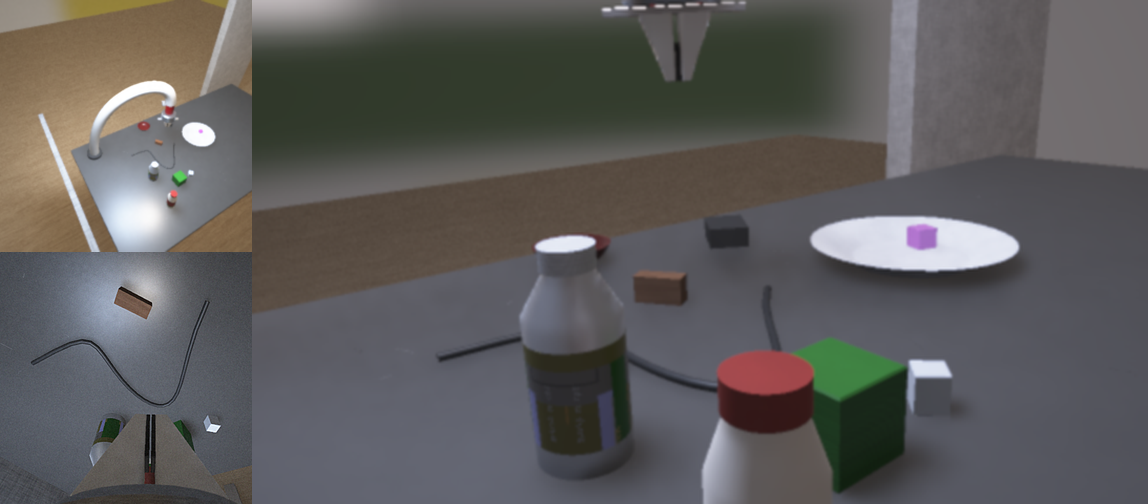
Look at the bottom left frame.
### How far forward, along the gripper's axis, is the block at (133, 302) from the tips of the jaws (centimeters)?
The block at (133, 302) is 16.6 centimeters ahead.

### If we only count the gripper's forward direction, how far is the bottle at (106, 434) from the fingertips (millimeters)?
Close to 139 millimeters.

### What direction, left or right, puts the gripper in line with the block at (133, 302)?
Confirmed: left.

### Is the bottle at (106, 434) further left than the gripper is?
yes

